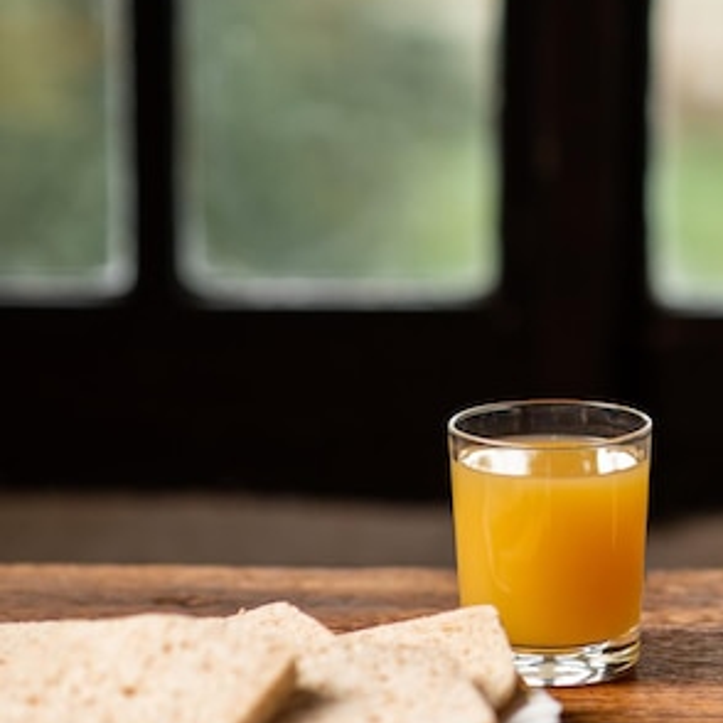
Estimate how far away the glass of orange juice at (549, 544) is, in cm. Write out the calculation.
Edges: (549, 399), (549, 687)
Physical span: about 9.6 cm
Span in pixels = 687 - 399 = 288 px
Focal length: about 3420 px
Distance from the camera = focal length * physical span / span in pixels = 3420 * 9.6 / 288 = 114.0 cm
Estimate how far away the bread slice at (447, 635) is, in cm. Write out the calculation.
Edges: (357, 630), (508, 705)
Physical span: about 5.4 cm
Span in pixels = sqrt((508 - 357)^2 + (705 - 630)^2) = 169 px
Distance from the camera = focal length * physical span / span in pixels = 3420 * 5.4 / 169 = 109.3 cm
